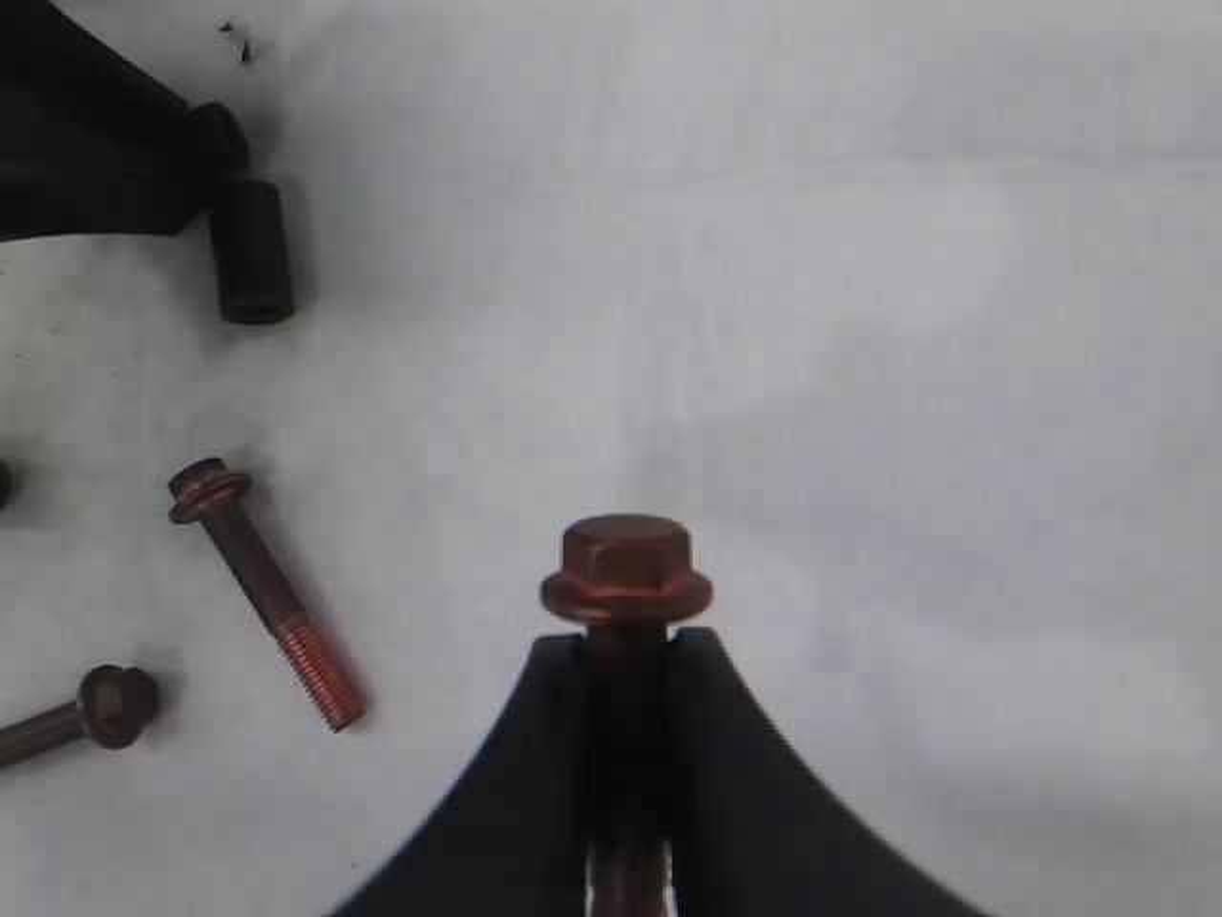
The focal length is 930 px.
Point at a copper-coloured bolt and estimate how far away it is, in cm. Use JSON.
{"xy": [117, 702], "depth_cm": 21.6}
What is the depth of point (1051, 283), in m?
0.21
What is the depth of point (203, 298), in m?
0.24
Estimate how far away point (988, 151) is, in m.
0.22
